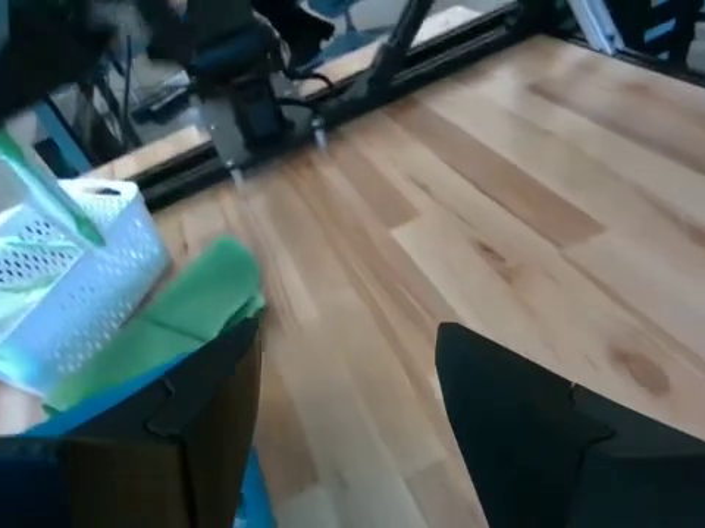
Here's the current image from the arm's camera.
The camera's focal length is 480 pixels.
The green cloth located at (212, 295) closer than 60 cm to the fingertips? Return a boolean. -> true
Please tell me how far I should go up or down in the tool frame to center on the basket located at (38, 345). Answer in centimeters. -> down: 12 cm
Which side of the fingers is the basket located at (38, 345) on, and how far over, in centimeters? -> left: 21 cm
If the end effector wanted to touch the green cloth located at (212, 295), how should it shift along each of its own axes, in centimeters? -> left: 9 cm, then down: 11 cm, then forward: 28 cm
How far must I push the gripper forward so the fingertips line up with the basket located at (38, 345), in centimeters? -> 22 cm
